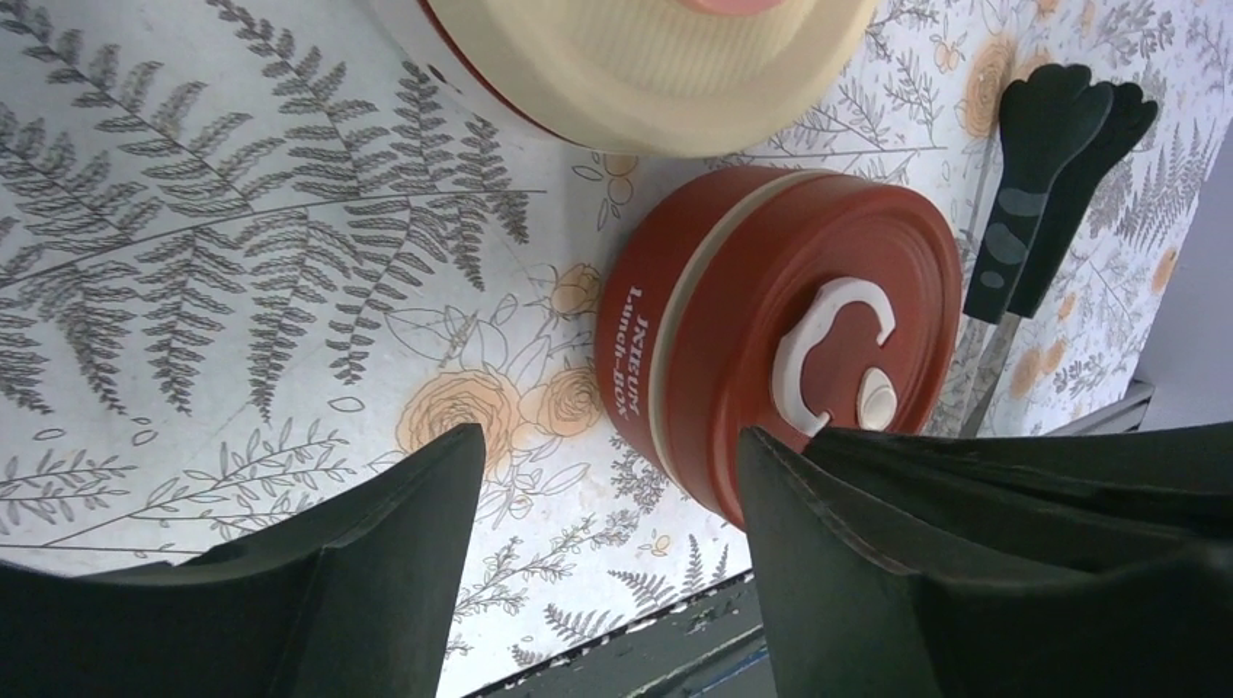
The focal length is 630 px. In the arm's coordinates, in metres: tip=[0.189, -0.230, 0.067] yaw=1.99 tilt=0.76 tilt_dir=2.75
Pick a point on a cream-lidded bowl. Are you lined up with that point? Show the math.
Cream-lidded bowl: at (678, 79)
Going straight down, the gripper lands at: (501, 356)
Gap right in the image ≈ 0.017 m
Gap up in the image ≈ 0.079 m
Image right, in the arm's axes = (cos(yaw), sin(yaw)) = (cos(1.99), sin(1.99)) = (-0.407, 0.913)
Image up, in the arm's axes = (-sin(yaw), cos(yaw)) = (-0.913, -0.407)
Move = gap right × image right + gap up × image up = 0.017 × (-0.407, 0.913) + 0.079 × (-0.913, -0.407) = (-0.079, -0.017) m
New position = tip + move = (0.189, -0.230) + (-0.079, -0.017) = (0.110, -0.247) m
Distance to move = √((-0.079)² + (-0.017)²) = 0.081 m
Lined up (within 0.02 m)? 0.081 ≥ 0.02, so no
